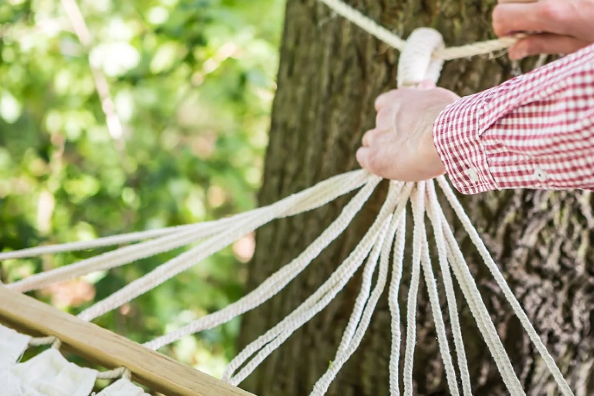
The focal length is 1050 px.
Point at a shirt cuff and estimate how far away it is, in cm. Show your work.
Location: (464, 144)
Edges: (458, 99), (469, 194)
Apparent size = √((469 - 458)² + (194 - 99)²) = 96 px
Actual size ≈ 7.2 cm
Distance from the camera = focal length × actual size / apparent size = 1050 × 7.2 / 96 = 78.8 cm
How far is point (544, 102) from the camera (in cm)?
74.3
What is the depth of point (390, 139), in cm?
88.4
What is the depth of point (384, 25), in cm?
103.3
